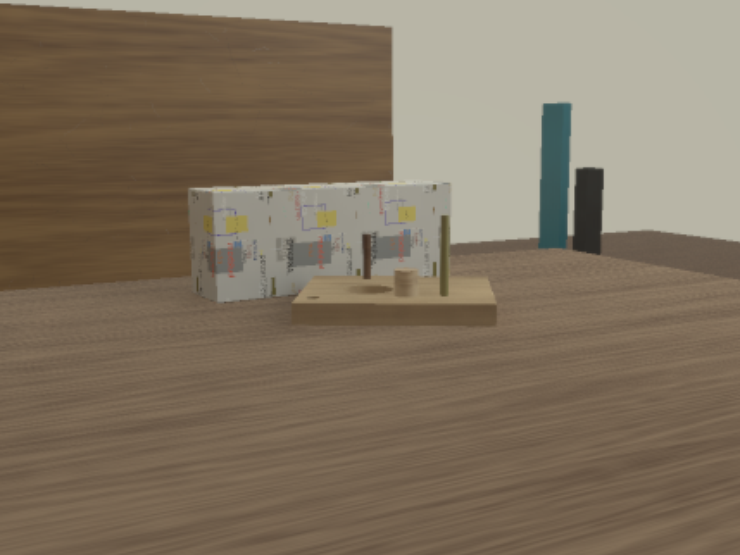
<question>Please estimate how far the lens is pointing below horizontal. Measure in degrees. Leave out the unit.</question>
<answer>9</answer>
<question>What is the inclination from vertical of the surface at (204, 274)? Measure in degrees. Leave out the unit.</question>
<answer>0</answer>
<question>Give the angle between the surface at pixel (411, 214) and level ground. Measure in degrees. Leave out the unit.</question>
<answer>90</answer>
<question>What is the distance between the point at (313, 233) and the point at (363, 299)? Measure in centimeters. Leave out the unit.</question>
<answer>9.7</answer>
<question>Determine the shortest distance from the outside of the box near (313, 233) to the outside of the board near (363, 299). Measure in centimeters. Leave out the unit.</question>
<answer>0.5</answer>
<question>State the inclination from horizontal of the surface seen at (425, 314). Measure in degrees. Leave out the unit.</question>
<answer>90</answer>
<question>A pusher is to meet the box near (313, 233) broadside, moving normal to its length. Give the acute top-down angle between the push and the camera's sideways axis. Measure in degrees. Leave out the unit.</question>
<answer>59</answer>
